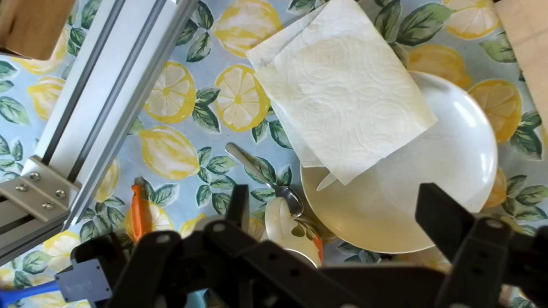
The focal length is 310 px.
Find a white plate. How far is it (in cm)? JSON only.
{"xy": [453, 179], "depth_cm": 36.9}
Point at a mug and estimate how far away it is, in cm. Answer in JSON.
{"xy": [295, 235], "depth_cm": 35.4}
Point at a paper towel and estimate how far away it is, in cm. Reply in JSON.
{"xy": [342, 89], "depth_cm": 34.5}
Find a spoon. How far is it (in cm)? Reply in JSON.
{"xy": [257, 169], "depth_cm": 41.3}
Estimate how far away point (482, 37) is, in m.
0.343
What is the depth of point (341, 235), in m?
0.390
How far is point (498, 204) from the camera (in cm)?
38.1
